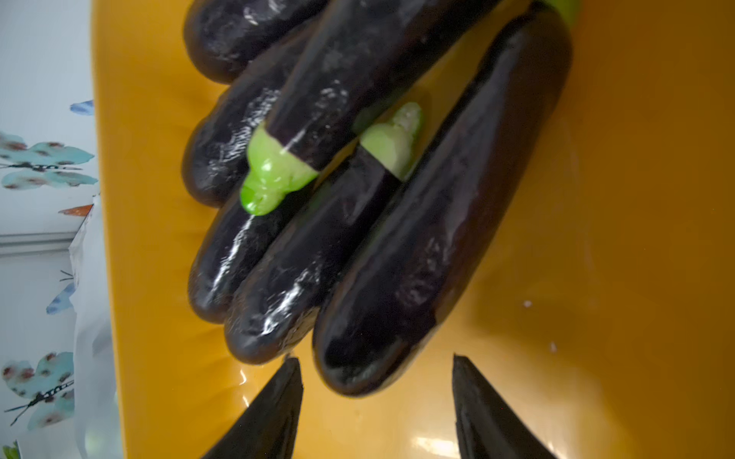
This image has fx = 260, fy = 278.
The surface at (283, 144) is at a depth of 9.2 cm.
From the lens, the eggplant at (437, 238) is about 7.7 cm away.
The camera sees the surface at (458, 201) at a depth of 7.6 cm.
